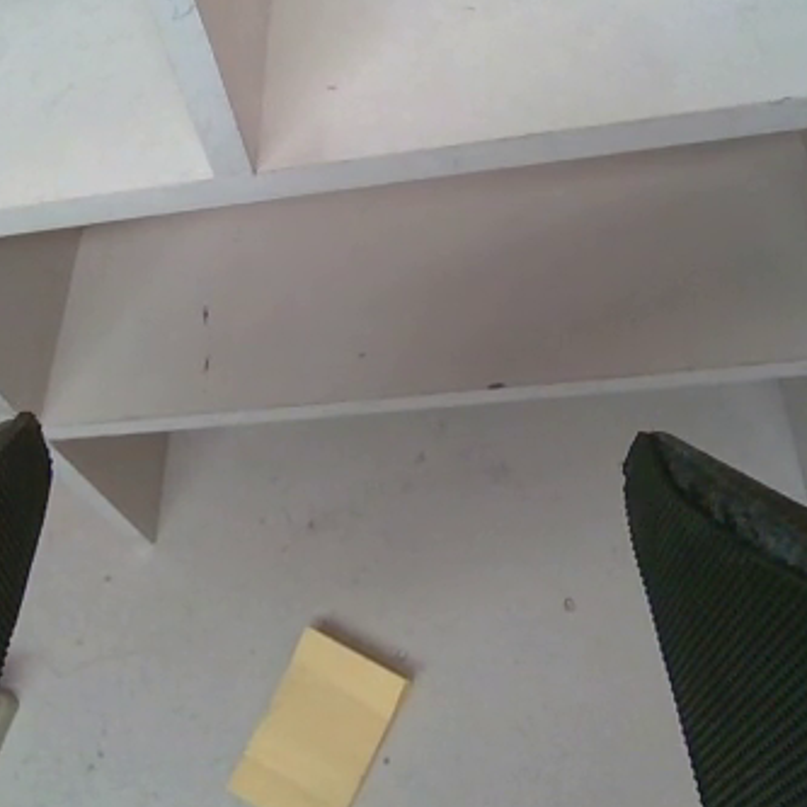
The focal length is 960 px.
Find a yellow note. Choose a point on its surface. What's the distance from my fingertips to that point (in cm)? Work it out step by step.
Where the fingertips would meet: pixel (336, 447), depth ~ 14.9 cm
Yellow note: pixel (313, 747), depth ~ 40.7 cm
Forward = object depth - fingertip depth = 40.7 - 14.9 = 25.8 cm
Right of the fingertips ~ -1.2 cm
Down from the fingertips ~ 15.8 cm
Total distance = sqrt(forward**2 + right**2 + down**2) = sqrt(25.8**2 + (-1.2)**2 + 15.8**2) = 30.3 cm
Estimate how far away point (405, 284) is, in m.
0.382
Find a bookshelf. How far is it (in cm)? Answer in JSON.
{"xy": [621, 95], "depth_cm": 24.3}
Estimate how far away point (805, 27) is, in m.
0.241
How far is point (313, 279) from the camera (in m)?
0.393
